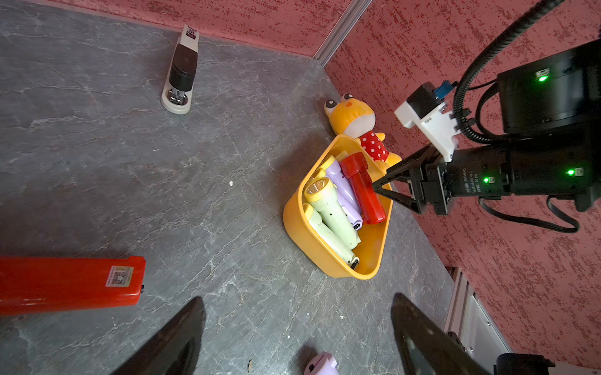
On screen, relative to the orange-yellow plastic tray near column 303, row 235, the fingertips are lower.
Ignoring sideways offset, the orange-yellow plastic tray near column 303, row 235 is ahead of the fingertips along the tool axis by 163 mm.
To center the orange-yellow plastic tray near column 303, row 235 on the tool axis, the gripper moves 7 mm to the right and 96 mm down.
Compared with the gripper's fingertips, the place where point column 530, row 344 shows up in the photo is lower.
